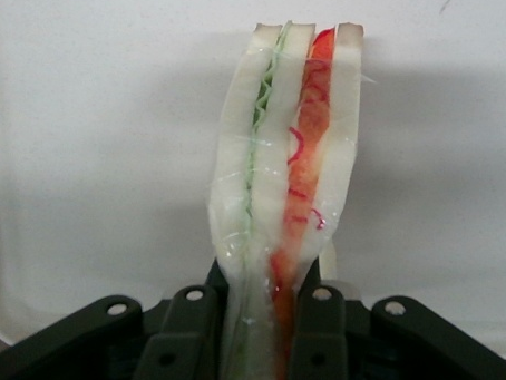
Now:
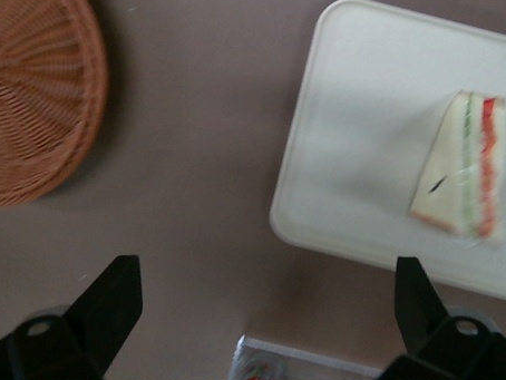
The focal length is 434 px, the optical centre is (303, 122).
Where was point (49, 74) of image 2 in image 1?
out of view
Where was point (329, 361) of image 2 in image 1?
out of view
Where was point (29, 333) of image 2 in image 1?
on the gripper
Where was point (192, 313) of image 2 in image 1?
out of view
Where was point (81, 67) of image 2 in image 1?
out of view
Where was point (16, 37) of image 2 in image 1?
out of view
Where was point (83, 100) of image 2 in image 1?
out of view
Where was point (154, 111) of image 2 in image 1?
out of view
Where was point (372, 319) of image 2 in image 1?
out of view
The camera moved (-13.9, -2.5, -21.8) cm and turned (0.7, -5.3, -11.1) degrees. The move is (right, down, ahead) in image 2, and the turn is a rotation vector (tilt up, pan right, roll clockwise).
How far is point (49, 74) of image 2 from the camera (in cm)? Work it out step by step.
Match in image 1: out of view, so can't triangulate
Depth by eye ≈ 44.8 cm
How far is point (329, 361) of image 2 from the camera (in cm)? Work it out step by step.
Match in image 1: out of view, so can't triangulate
Depth by eye ≈ 51.9 cm
